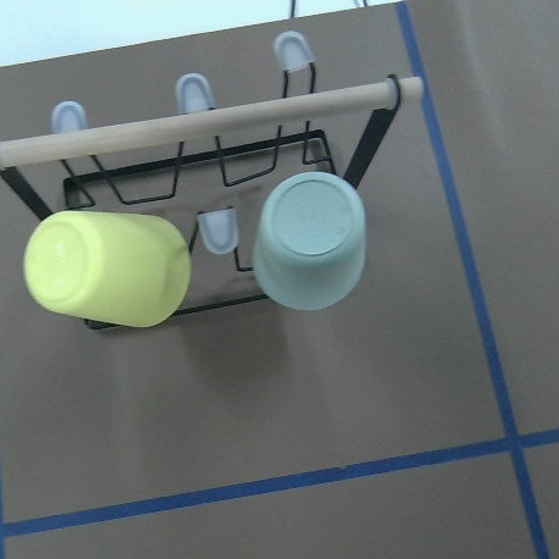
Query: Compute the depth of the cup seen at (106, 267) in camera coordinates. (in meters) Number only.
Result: 0.312
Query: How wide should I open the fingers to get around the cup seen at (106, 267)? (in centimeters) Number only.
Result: 6.5
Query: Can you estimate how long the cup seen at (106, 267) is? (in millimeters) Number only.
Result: 104
